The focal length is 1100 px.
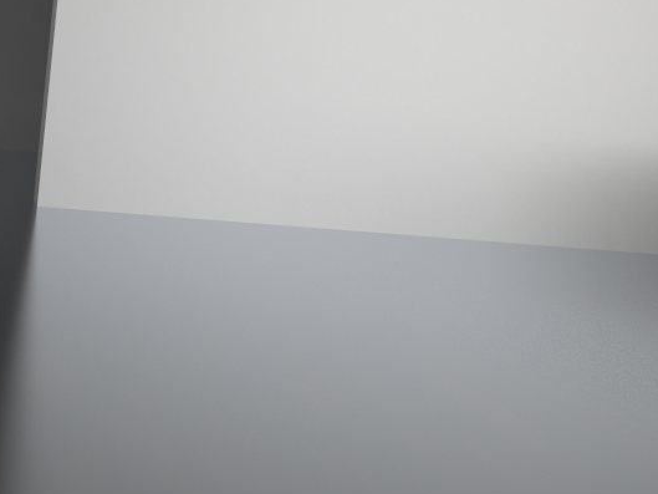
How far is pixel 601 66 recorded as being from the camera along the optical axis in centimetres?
568

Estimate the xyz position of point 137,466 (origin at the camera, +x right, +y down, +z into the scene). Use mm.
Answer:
(-287, 325, 1661)

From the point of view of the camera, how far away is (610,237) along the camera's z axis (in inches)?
230

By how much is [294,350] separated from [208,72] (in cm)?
274

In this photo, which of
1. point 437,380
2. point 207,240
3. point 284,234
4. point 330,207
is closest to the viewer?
point 437,380

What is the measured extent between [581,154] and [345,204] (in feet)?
4.32

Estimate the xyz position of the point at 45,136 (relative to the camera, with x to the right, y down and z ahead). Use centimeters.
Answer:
(-128, -50, 487)

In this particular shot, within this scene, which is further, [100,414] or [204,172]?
[204,172]

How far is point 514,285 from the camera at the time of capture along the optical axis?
13.4ft

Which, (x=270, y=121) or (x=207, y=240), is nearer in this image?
(x=207, y=240)

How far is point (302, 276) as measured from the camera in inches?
146

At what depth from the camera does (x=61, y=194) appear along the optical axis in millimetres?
4937

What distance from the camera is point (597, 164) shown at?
5.76m

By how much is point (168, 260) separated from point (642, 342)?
156 cm

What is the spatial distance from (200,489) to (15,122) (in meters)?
7.55

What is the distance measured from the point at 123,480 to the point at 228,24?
12.2 feet

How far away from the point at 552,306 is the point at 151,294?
1.38m

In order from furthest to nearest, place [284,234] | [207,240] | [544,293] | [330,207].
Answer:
[330,207], [284,234], [207,240], [544,293]

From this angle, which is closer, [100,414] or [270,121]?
[100,414]

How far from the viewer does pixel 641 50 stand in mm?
5740

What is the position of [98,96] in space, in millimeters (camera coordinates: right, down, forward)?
(-1047, -685, 4921)

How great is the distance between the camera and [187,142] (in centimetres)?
507

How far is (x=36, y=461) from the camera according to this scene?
64.2 inches
